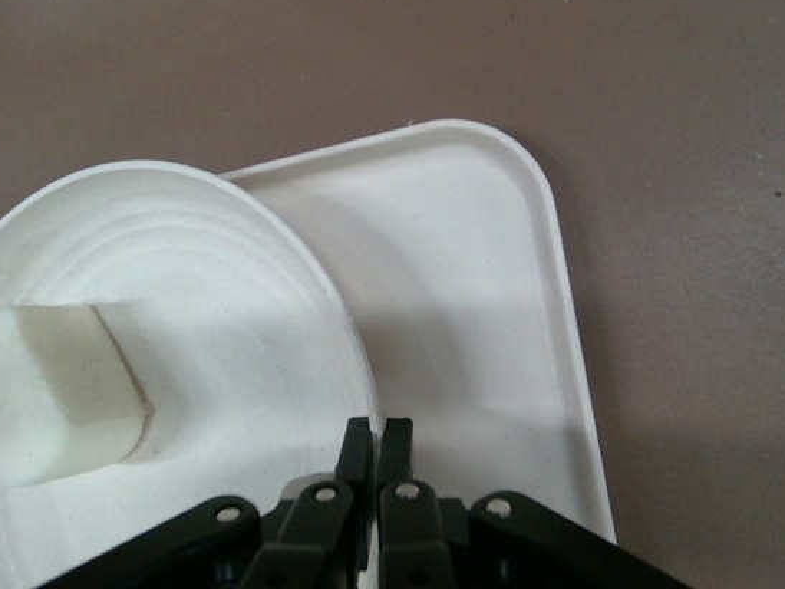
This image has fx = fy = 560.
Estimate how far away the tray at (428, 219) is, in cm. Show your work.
Actual size ≈ 13.8 cm
Edges: (361, 140), (613, 531)
Size in pixels = √((613 − 361)² + (531 − 140)²) = 465 px
Distance = focal length × actual size ÷ size in pixels = 560 × 13.8 ÷ 465 = 16.6 cm
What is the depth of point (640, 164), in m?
0.167
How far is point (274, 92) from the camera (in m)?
0.206
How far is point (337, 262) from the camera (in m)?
0.185
